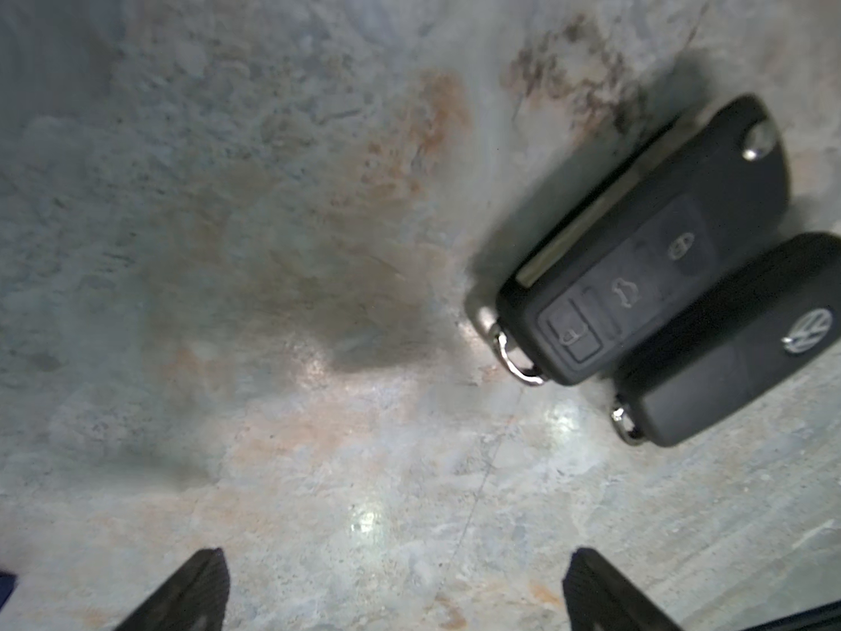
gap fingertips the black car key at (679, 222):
9.7 centimetres
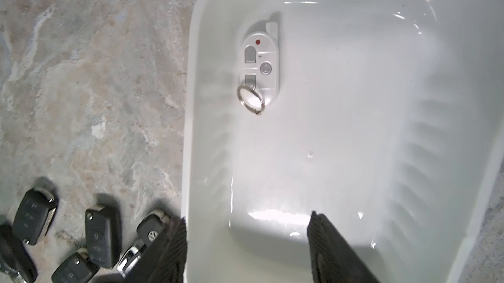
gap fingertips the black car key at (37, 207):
26.3 centimetres
